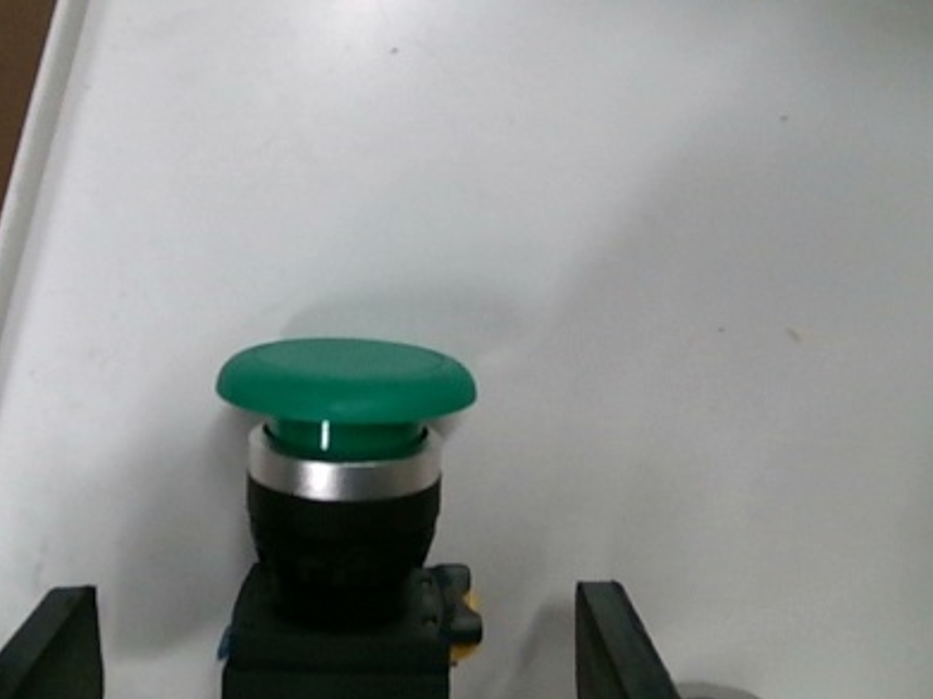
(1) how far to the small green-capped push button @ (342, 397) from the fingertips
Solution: around 5.3 centimeters
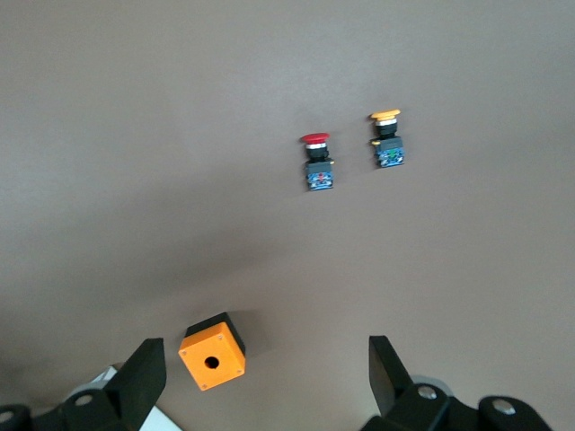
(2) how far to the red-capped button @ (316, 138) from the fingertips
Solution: around 35.5 centimeters
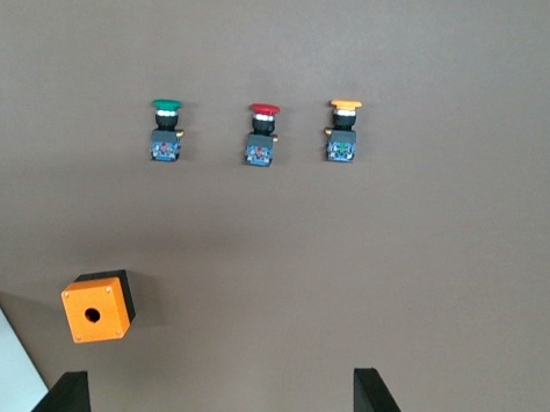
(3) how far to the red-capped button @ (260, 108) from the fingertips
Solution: around 44.6 centimeters
